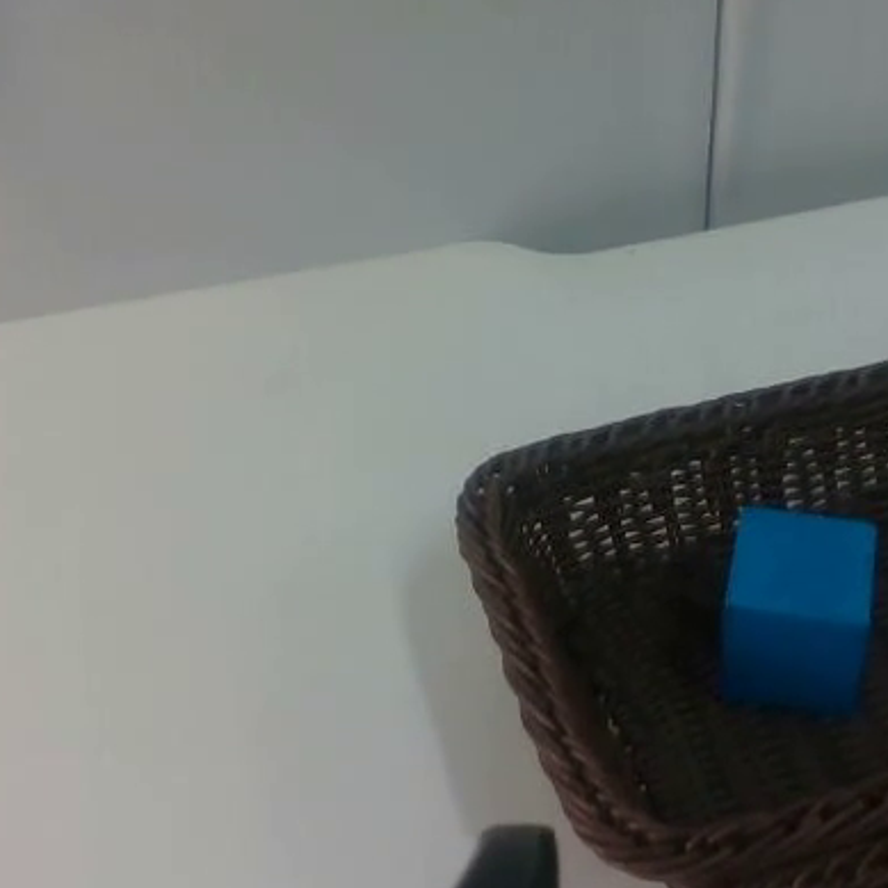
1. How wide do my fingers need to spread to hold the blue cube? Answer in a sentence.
A grasp on the blue cube requires a jaw opening of about 4.8 cm.
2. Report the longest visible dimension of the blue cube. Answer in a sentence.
Tip to tip, the blue cube measures about 6.9 cm.
